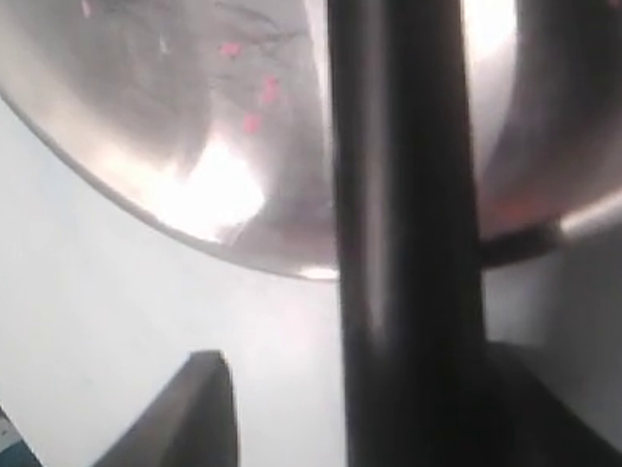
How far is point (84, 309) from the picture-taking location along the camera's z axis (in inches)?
9.25

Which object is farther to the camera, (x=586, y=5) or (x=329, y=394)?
(x=329, y=394)

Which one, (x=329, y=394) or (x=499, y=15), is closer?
(x=499, y=15)

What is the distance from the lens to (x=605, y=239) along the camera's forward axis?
0.109 m

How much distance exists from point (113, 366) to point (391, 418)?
157 mm

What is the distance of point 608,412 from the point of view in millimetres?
116

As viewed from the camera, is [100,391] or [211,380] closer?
[211,380]

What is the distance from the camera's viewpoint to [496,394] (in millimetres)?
101

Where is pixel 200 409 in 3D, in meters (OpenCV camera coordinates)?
(-0.014, 0.023, 0.101)

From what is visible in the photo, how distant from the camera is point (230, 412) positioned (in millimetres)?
112

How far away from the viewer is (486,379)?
0.095 m

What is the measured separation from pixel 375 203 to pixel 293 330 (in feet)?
0.253

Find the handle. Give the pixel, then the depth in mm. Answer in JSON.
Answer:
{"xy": [404, 214], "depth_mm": 91}

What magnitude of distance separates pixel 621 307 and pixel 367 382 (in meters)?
0.041

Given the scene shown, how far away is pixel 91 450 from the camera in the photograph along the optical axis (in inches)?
10.30

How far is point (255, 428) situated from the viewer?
18.5 cm

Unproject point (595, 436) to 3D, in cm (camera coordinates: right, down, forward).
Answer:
(3.3, 2.3, 9.0)

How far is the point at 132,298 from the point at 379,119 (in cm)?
13.6
